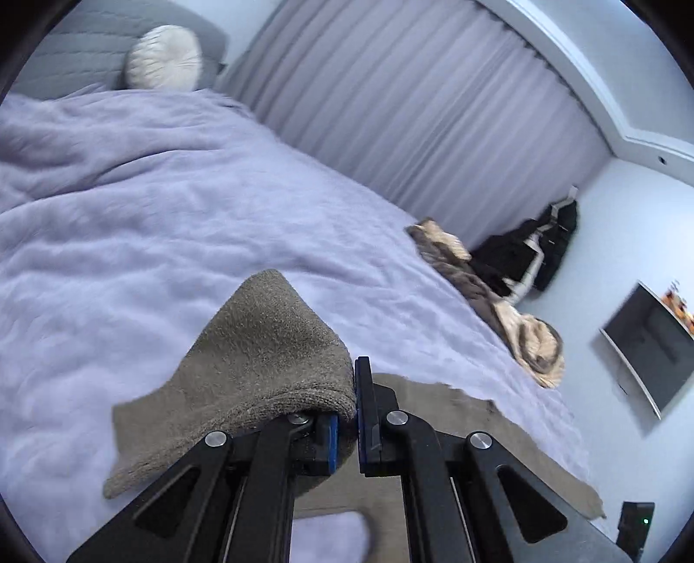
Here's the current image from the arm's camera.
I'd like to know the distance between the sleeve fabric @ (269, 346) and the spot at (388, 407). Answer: 0.07 meters
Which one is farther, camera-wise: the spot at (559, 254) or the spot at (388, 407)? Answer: the spot at (559, 254)
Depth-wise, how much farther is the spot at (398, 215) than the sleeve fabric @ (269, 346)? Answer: 1.11 meters
